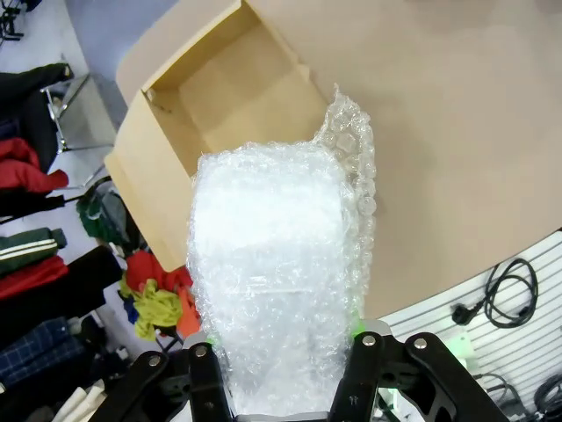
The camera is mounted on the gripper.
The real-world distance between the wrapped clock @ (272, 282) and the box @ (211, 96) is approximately 0.419 m.
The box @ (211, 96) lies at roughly 0.449 m from the camera.
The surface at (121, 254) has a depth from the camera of 1.632 m.
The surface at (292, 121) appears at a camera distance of 0.426 m.
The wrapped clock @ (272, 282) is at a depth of 0.096 m.
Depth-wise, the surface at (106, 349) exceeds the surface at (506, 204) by 1.794 m.
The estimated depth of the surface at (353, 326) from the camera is 0.102 m.
